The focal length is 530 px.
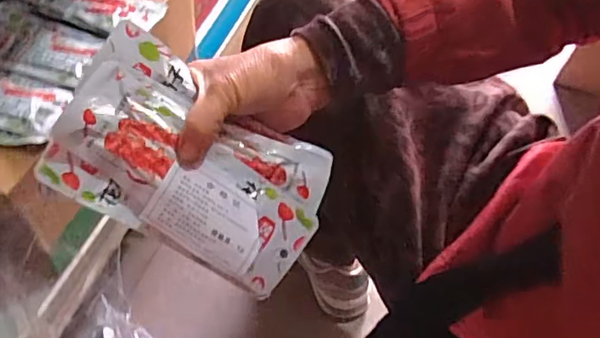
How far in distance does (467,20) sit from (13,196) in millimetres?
371

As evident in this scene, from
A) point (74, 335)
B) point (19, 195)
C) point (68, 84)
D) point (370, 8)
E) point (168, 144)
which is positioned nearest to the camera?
point (168, 144)

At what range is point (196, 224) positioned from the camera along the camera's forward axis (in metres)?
0.332

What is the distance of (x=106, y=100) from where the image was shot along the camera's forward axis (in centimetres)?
31.8

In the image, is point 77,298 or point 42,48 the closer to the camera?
point 42,48

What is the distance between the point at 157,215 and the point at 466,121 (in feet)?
0.831

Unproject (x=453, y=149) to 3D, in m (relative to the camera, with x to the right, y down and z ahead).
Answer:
(0.109, -0.015, 0.430)

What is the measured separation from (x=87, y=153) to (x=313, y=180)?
0.153m

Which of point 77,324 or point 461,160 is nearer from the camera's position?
point 461,160

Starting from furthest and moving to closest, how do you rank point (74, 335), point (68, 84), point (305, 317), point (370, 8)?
1. point (305, 317)
2. point (74, 335)
3. point (68, 84)
4. point (370, 8)

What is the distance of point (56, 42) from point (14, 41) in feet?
0.154

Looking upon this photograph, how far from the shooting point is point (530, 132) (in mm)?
443

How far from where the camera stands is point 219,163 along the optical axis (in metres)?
0.346

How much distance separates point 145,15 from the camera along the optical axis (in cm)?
55.2

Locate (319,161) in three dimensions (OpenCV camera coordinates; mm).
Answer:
(11, -6, 381)

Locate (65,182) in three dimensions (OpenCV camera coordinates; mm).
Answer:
(-151, 9, 320)

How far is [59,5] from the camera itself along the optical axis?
543 mm

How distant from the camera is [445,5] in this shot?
354 mm

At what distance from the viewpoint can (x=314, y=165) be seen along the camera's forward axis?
0.377 metres

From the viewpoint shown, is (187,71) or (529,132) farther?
(529,132)

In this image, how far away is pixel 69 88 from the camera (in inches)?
18.90

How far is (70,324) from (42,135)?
0.242m
